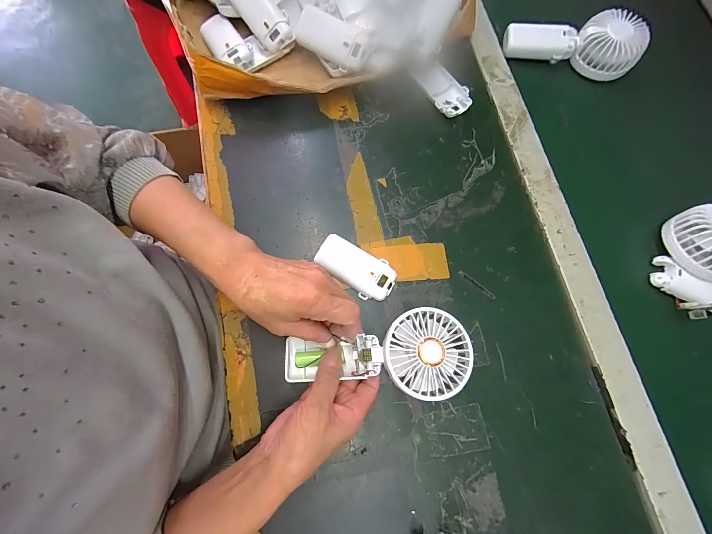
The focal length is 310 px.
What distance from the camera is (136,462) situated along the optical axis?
217 mm

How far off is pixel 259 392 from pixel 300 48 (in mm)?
443

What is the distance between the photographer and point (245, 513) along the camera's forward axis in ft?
0.801

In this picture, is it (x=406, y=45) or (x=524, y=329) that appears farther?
(x=406, y=45)

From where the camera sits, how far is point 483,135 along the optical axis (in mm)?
418

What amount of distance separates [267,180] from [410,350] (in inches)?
10.55

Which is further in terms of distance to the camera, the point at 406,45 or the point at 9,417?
the point at 406,45

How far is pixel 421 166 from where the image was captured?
0.404 metres

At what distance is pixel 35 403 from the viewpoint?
7.04 inches

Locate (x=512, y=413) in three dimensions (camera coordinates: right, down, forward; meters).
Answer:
(0.169, 0.159, 0.336)

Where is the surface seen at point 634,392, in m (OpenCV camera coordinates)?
(0.302, 0.136, 0.336)

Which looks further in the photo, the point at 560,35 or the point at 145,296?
the point at 560,35

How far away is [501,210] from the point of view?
0.393 meters

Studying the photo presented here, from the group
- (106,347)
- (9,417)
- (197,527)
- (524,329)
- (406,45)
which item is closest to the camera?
(9,417)

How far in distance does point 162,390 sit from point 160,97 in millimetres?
1718

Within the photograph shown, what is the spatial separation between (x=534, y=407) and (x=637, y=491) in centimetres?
12.3

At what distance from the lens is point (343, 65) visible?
1.298 feet

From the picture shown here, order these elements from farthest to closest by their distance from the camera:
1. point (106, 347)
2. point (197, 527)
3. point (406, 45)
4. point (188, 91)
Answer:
point (188, 91) → point (406, 45) → point (197, 527) → point (106, 347)

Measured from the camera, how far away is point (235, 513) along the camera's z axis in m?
0.246

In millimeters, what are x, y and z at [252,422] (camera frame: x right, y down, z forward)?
(-107, 160, 319)

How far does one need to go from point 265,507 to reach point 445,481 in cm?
18.0

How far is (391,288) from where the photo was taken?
0.357 meters

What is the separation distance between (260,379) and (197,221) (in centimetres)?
17.4
